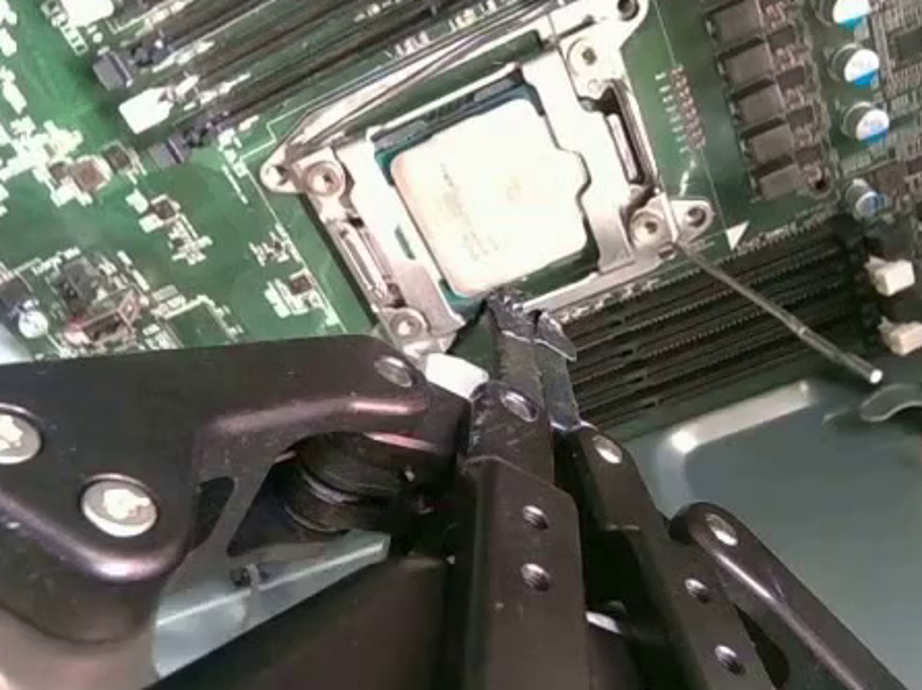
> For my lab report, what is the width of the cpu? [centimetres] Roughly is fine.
4 centimetres
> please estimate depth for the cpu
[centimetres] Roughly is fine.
20 centimetres
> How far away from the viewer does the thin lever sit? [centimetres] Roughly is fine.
23 centimetres
